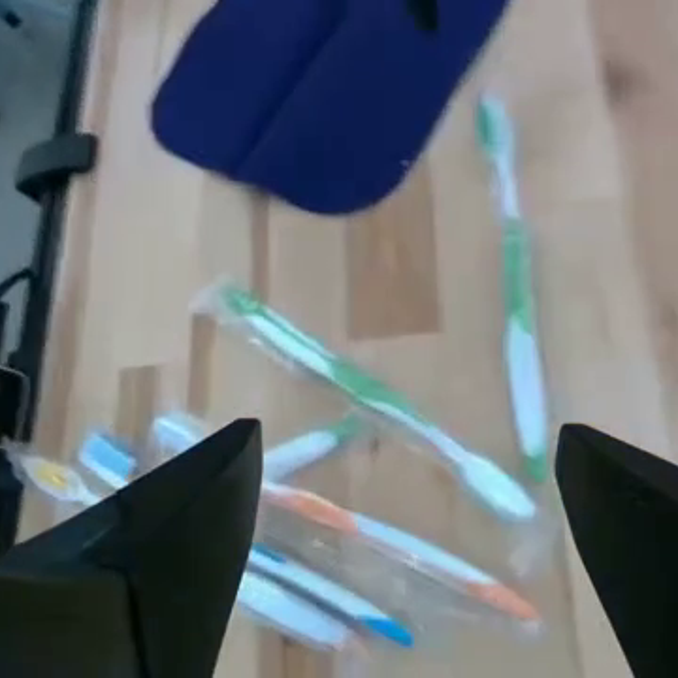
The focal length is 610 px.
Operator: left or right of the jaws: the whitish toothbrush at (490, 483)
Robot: right
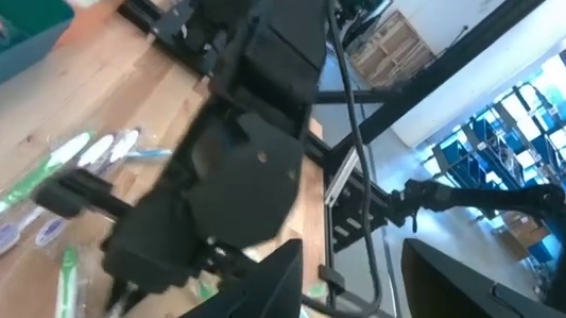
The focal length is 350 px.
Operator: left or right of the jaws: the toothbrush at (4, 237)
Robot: left
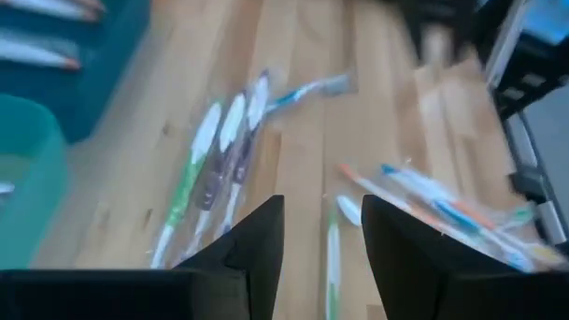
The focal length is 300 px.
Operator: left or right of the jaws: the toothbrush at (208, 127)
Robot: left
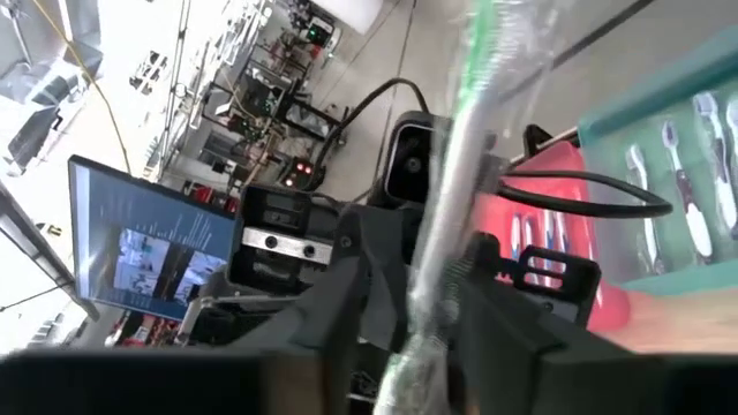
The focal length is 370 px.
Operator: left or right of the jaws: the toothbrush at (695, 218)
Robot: right
